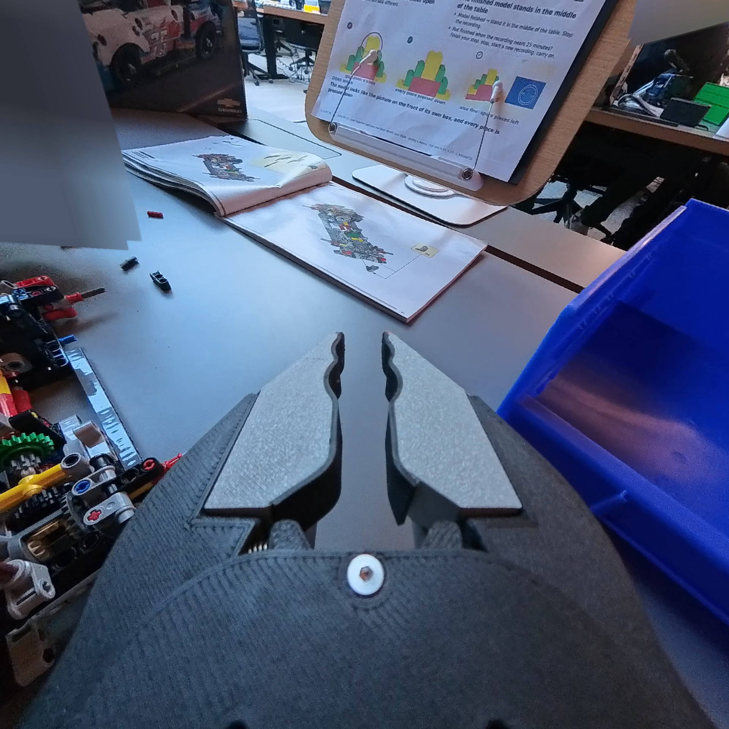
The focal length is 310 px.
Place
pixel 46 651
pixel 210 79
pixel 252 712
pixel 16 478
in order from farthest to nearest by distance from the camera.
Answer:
pixel 210 79, pixel 16 478, pixel 46 651, pixel 252 712

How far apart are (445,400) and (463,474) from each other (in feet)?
0.09

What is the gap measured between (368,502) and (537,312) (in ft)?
0.84

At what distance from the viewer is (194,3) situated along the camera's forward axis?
0.53 meters

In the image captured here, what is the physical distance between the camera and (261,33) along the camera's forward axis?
3759mm

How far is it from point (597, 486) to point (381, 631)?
154 millimetres

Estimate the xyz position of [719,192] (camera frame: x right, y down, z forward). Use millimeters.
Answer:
(1498, -725, 1290)

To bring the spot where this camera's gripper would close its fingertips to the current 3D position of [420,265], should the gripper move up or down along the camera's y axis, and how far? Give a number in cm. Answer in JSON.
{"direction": "up", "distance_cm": 9.5}

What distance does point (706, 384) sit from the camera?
264 mm

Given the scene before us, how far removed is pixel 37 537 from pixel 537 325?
362 mm

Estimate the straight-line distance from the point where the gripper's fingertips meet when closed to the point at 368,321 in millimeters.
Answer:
122

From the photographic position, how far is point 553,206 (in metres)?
2.00

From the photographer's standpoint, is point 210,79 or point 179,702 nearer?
point 179,702

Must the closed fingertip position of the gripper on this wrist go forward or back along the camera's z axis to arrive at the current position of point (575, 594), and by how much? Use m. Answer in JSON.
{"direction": "back", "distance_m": 0.102}

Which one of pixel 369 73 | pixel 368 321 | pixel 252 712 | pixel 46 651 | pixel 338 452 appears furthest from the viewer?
pixel 369 73

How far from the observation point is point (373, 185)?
18.88 inches

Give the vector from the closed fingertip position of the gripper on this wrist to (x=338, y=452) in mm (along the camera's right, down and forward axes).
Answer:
(-6, 37, -73)

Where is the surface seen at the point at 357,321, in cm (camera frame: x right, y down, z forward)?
(-0.7, -3.8, 27.0)

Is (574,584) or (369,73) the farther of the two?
(369,73)

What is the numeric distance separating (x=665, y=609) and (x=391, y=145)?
0.46m

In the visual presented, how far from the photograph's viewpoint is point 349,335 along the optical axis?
0.26 m

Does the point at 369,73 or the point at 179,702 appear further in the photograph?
the point at 369,73

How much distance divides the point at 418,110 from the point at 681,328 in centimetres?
37.2

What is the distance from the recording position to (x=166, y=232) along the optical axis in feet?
1.08

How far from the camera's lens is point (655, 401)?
9.61 inches

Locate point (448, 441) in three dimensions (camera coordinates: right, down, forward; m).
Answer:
(0.022, 0.020, 0.079)

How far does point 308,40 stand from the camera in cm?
177.2
